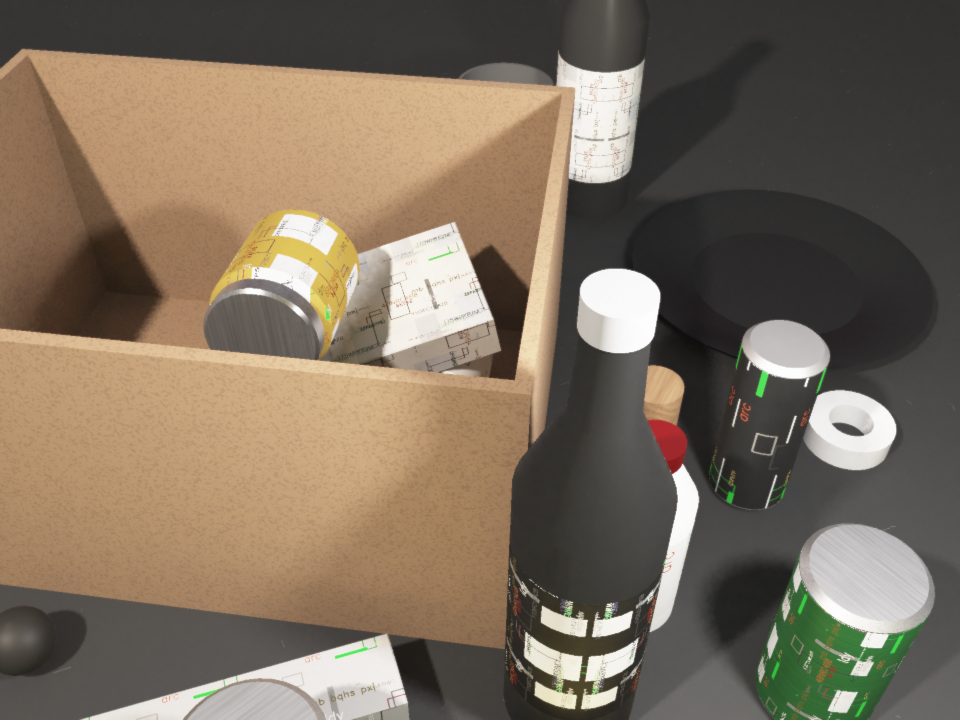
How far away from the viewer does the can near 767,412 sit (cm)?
Around 60.0 cm
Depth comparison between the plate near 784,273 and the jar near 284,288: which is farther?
The plate
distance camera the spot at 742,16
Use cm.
Around 127.1 cm
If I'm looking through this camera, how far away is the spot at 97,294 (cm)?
Around 82.2 cm
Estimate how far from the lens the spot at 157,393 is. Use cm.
Around 47.4 cm
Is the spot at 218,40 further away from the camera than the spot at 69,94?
Yes
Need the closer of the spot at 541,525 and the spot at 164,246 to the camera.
The spot at 541,525
